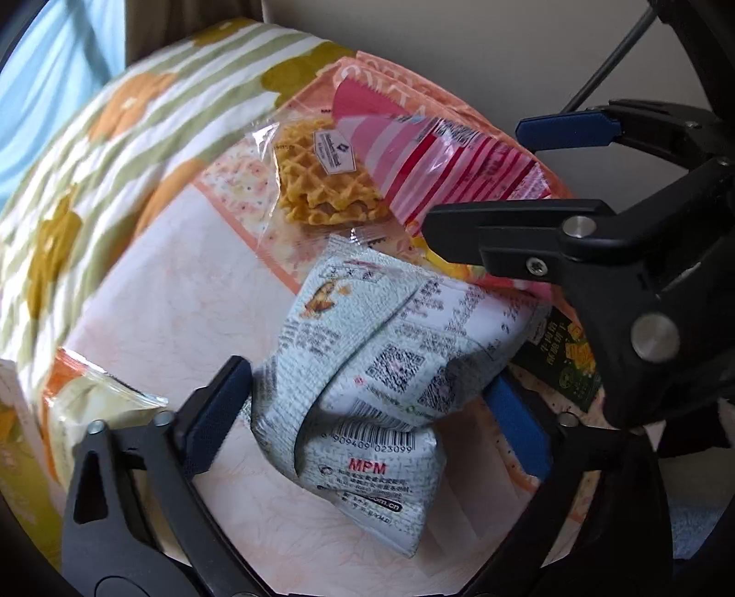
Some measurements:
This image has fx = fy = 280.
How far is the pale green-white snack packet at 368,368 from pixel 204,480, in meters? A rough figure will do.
0.13
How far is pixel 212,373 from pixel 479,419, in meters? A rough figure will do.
0.16
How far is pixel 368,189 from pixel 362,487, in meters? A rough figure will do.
0.15
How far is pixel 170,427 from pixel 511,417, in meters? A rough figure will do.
0.11
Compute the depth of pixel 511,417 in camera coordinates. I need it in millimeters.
80
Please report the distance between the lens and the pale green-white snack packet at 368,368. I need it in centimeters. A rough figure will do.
8
